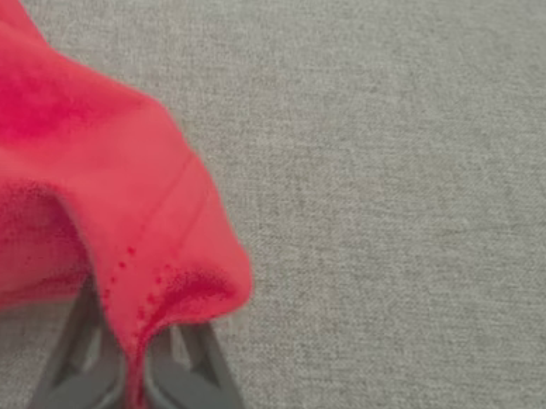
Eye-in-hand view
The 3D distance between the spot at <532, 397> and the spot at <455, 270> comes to 4 centimeters.
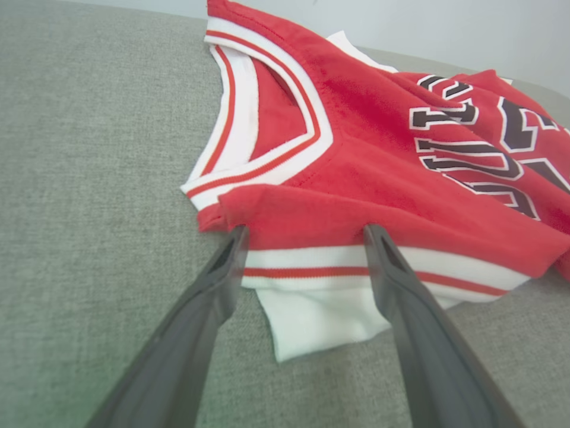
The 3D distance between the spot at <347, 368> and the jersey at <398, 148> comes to 13 centimeters.
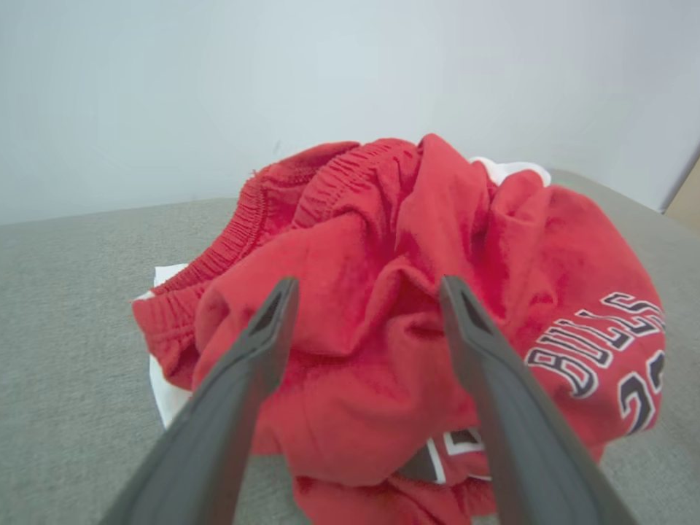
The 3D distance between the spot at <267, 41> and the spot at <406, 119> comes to 23 centimeters.
